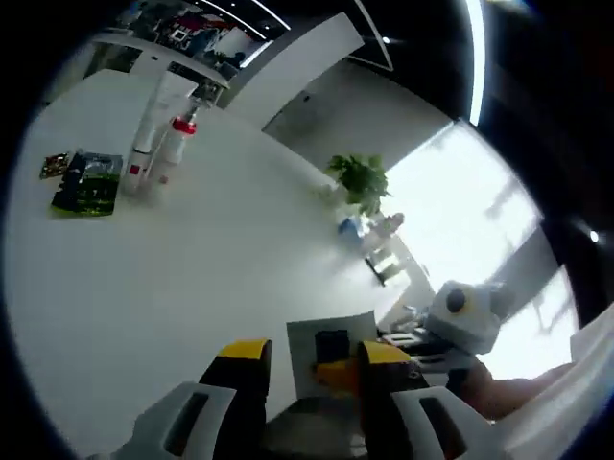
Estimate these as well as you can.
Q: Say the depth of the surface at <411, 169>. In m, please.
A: 2.121 m.
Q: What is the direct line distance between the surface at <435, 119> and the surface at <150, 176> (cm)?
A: 294.5 cm.
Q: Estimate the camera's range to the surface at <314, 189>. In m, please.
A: 1.021 m.
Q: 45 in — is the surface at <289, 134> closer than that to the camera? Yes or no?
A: No.
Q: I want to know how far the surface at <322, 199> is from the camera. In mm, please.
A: 992 mm.
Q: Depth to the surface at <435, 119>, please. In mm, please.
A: 1903 mm.
